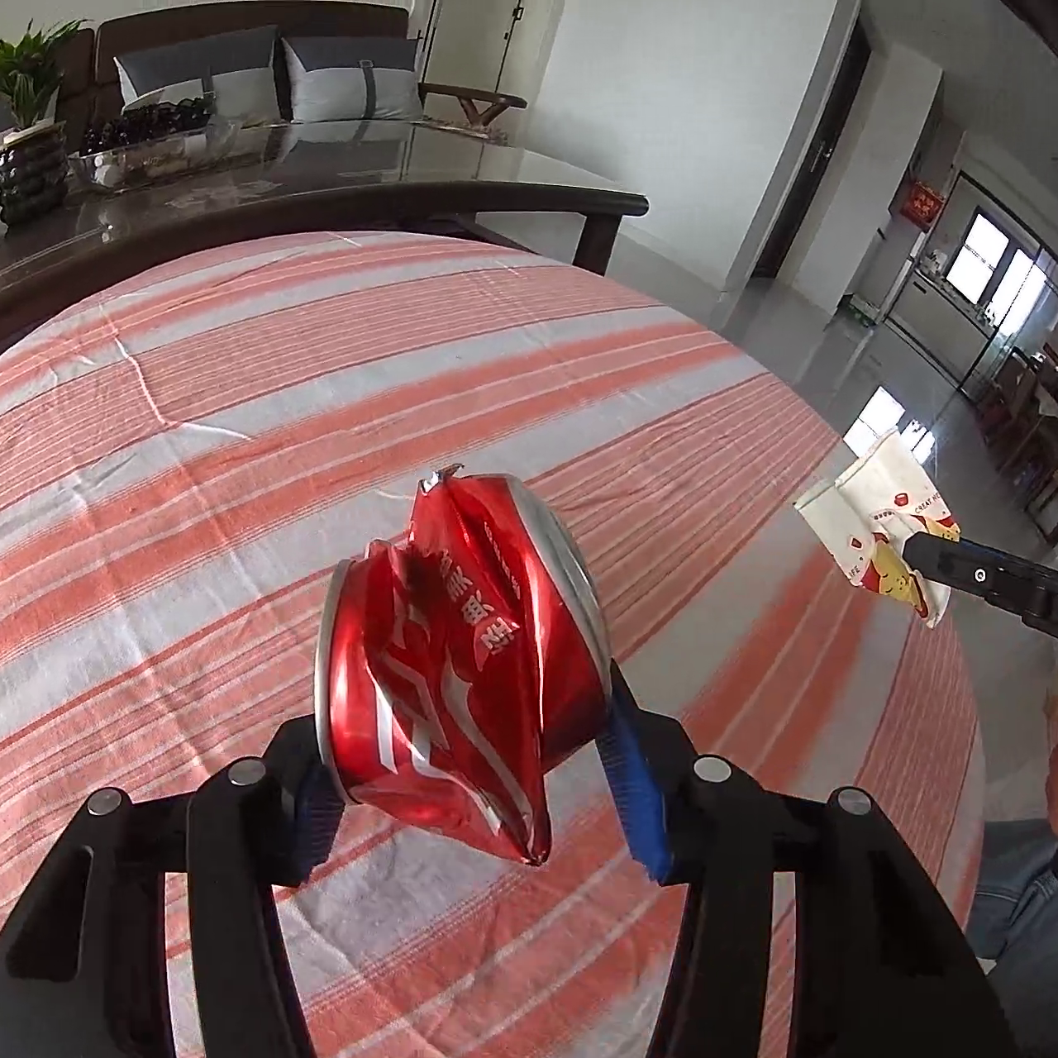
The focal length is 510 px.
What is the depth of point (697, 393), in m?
0.299
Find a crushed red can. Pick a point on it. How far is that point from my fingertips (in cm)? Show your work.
Where the fingertips would meet: pixel (480, 686), depth ≈ 13.1 cm
Crushed red can: pixel (462, 669), depth ≈ 8.9 cm
Forward = object depth − fingertip depth = 8.9 − 13.1 = -4.2 cm
Right of the fingertips ≈ -0.3 cm
Down from the fingertips ≈ -1.4 cm
Straight-line distance = √(forward² + right² + down²) = √((-4.2)² + (-0.3)² + (-1.4)²) = 4.4 cm
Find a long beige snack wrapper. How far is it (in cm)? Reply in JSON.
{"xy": [861, 512], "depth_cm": 17.7}
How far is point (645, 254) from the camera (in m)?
2.059
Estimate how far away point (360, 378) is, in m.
0.236
